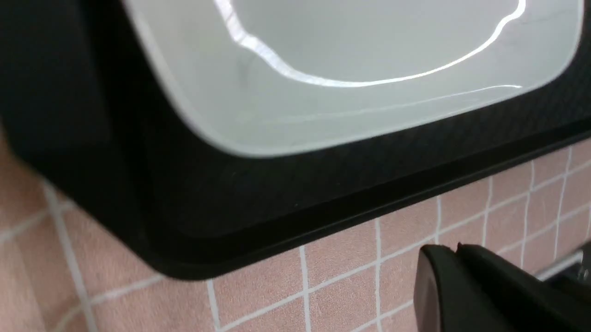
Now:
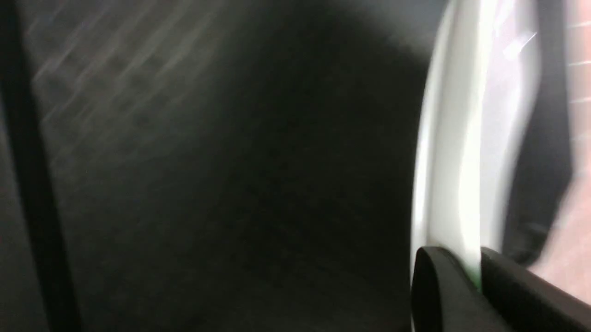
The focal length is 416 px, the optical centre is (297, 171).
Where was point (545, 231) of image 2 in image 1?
out of view
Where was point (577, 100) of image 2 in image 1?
out of view
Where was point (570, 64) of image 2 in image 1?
out of view
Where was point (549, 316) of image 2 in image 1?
on the gripper
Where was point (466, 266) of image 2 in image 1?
on the gripper
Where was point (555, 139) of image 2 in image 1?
out of view
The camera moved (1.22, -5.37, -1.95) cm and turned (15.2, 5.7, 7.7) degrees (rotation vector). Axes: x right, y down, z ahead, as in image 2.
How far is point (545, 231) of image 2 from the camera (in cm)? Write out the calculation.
Match in image 1: out of view, so can't triangulate
Estimated depth: about 37.8 cm
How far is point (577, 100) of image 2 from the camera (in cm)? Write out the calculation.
Match in image 1: out of view, so can't triangulate
Estimated depth: about 40.9 cm
